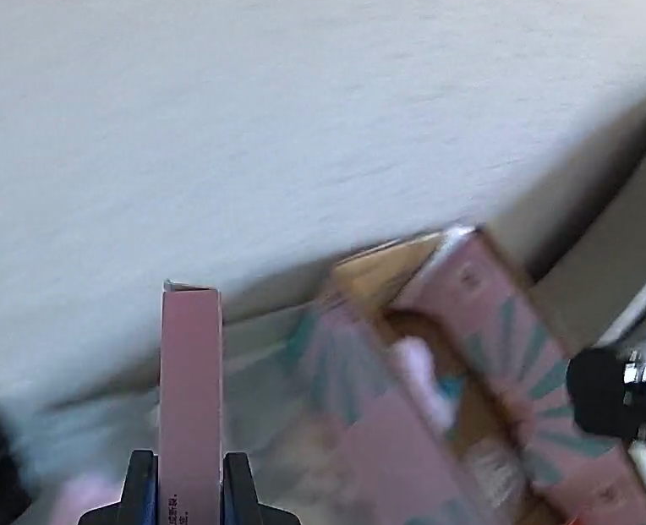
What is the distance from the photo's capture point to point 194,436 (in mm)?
106

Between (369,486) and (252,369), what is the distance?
4.84 inches

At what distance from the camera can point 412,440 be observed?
0.331m

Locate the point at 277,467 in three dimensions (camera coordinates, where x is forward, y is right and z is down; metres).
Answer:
(0.336, -0.028, 0.140)

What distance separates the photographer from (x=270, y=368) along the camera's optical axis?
1.259 feet

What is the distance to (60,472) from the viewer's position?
27.6 cm

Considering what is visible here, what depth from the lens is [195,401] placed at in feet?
0.352

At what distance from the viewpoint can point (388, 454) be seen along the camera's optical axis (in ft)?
1.128

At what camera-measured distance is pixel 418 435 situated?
1.079 ft

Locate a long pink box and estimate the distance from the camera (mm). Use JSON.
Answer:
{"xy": [190, 496], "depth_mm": 99}

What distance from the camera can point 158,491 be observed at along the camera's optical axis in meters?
0.098

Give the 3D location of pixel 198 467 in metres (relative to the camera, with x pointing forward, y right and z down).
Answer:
(0.102, -0.026, 0.044)
